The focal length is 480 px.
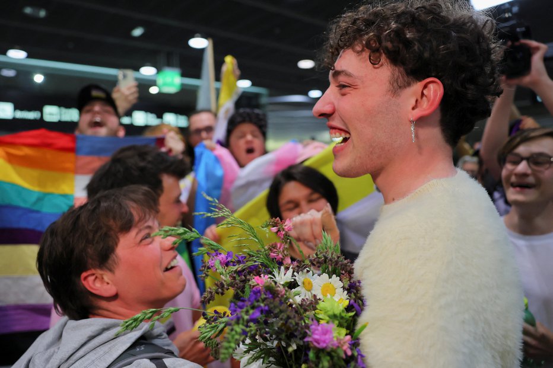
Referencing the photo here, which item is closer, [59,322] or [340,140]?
[340,140]

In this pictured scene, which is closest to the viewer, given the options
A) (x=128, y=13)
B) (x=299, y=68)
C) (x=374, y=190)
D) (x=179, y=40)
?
(x=374, y=190)

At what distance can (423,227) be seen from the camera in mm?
944

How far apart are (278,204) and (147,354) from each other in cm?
139

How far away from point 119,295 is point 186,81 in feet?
32.2

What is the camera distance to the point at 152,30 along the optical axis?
25.3ft

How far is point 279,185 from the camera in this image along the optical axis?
2.65 metres

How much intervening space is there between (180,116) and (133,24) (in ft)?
9.41

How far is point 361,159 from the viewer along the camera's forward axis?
1.15 metres

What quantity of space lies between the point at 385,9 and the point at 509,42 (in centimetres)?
134

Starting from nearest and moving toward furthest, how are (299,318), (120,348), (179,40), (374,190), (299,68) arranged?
1. (299,318)
2. (120,348)
3. (374,190)
4. (179,40)
5. (299,68)

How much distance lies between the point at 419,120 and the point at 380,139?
0.10 meters

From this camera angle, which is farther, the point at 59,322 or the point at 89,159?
the point at 89,159

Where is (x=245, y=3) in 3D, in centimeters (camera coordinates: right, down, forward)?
(-44, -254, 679)

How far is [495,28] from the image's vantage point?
130 cm

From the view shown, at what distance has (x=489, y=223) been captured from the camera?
1.01 m

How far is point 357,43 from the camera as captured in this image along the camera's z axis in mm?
1180

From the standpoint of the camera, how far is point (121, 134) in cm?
376

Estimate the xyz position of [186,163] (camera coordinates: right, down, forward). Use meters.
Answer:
(-0.51, -0.11, 2.72)

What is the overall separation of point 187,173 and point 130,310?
1253 mm

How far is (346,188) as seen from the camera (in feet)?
9.09

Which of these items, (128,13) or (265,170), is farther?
(128,13)

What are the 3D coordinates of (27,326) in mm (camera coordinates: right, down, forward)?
(-1325, 761, 2562)
